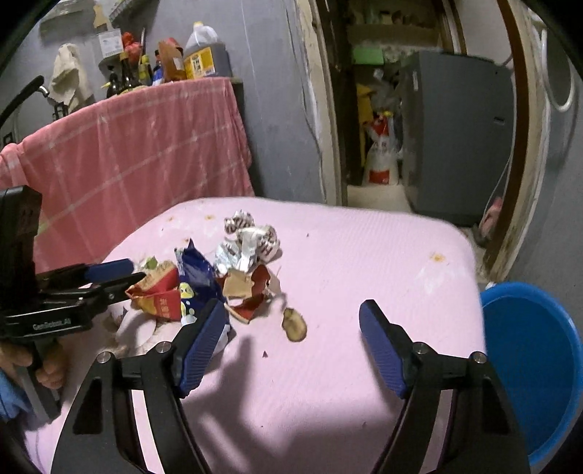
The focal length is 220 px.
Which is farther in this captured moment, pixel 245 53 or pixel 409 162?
pixel 409 162

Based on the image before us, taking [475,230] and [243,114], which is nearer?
[243,114]

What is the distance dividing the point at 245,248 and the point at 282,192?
1.866 feet

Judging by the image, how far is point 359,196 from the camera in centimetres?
135.2

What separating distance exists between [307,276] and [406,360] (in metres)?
0.124

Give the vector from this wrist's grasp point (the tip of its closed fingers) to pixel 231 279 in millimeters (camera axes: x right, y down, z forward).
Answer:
(-40, -12, 19)

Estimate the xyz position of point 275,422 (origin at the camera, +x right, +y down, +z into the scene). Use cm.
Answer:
(-0.7, 9.4, 9.0)

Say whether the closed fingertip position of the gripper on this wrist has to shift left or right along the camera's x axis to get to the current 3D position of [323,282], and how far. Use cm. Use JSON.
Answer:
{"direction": "right", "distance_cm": 2.6}

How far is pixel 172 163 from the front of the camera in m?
0.394

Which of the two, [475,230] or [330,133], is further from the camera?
[475,230]

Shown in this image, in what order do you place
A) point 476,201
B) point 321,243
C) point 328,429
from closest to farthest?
point 328,429 → point 321,243 → point 476,201

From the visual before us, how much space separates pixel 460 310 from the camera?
0.120 metres

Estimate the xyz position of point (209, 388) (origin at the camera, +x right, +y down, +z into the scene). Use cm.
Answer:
(-4.8, 8.7, 10.8)

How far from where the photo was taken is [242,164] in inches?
23.63

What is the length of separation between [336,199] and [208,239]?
53.8cm

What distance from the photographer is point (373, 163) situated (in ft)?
4.539

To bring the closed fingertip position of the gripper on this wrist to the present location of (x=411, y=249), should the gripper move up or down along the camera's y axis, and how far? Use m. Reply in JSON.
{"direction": "up", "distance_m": 0.030}

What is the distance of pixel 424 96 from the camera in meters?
0.630

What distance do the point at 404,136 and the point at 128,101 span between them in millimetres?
1376

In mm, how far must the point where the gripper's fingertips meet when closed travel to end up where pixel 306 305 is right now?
31

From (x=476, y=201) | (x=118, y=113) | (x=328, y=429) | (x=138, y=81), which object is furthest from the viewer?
(x=476, y=201)

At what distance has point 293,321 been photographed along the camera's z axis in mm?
143

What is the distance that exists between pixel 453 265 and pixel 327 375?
0.138 metres

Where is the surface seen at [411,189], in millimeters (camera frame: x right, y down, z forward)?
(667, -296, 1070)

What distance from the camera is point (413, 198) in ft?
3.370

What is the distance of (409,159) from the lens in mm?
1064

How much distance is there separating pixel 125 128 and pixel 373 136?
1412mm
